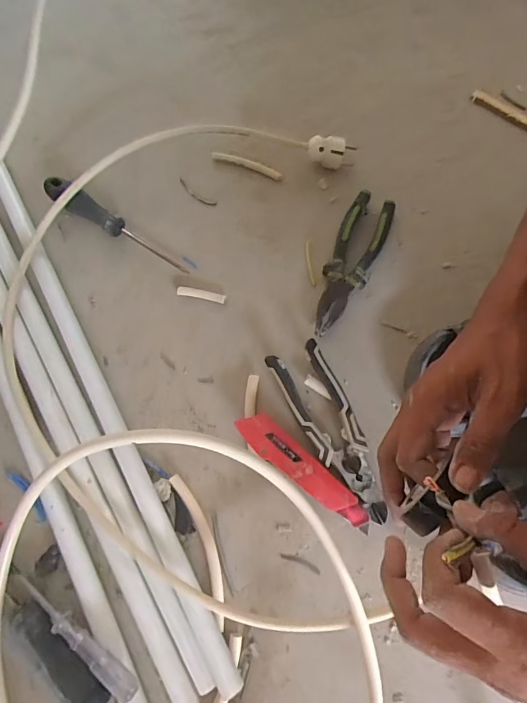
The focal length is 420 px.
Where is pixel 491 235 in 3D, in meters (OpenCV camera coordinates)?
(0.276, -0.140, 0.507)

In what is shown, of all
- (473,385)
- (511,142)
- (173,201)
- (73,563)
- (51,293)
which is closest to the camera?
(473,385)

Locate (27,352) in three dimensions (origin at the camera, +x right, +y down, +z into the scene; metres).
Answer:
(-0.245, 0.001, 0.434)

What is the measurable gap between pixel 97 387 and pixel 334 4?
0.633 m

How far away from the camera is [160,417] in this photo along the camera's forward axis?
17.08 inches

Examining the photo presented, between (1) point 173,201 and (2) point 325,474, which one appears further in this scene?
(1) point 173,201

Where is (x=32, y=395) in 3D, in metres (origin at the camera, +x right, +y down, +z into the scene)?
(-0.233, 0.044, 0.422)

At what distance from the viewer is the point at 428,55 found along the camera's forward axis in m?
0.594

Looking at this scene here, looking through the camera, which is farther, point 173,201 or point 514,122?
point 514,122

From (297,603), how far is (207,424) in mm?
185

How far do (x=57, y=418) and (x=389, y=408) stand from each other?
0.338 metres

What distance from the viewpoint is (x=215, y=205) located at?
0.509 meters

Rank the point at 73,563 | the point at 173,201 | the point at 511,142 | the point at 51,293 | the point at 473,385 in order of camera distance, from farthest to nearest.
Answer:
the point at 511,142 > the point at 173,201 > the point at 51,293 > the point at 73,563 > the point at 473,385

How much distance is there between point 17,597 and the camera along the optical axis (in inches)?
14.28

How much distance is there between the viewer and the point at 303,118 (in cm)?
56.4

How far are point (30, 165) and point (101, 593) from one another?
48.5cm

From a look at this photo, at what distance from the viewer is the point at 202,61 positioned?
1.925ft

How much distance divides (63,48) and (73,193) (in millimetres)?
250

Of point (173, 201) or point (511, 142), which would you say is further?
point (511, 142)

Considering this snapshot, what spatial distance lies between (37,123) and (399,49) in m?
0.505

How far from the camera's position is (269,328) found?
46.2 centimetres

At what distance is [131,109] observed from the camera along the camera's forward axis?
0.561 metres

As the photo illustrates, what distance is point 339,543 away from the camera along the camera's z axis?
405 mm
